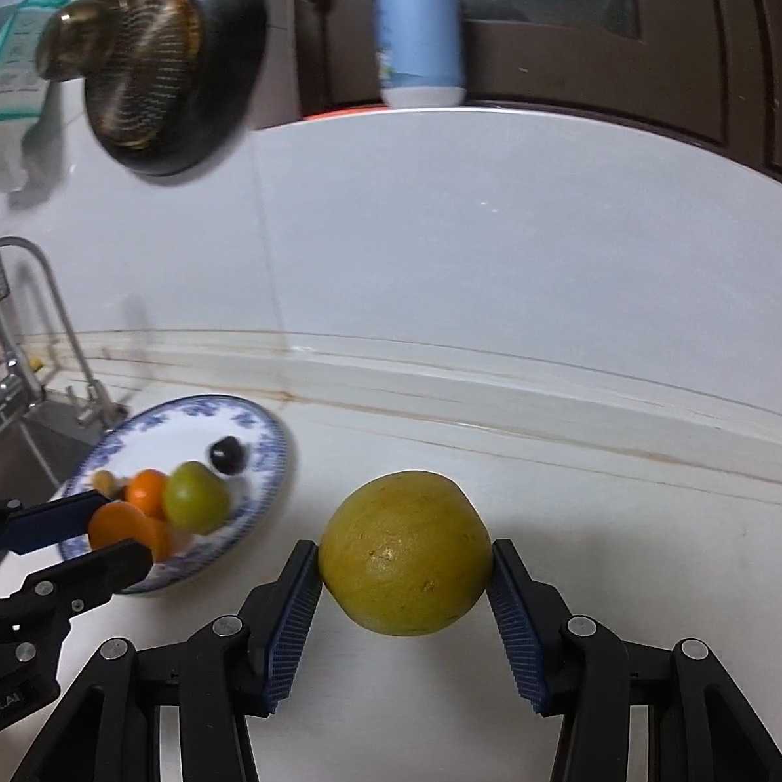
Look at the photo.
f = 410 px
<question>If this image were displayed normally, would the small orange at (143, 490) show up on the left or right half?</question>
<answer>Left</answer>
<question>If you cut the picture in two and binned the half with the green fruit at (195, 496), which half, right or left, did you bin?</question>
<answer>Left</answer>
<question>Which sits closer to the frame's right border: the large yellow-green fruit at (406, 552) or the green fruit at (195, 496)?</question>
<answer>The large yellow-green fruit</answer>
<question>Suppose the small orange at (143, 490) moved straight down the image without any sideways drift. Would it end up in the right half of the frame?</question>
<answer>No</answer>
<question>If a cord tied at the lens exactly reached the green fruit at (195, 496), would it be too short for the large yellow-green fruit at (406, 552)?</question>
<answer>No</answer>
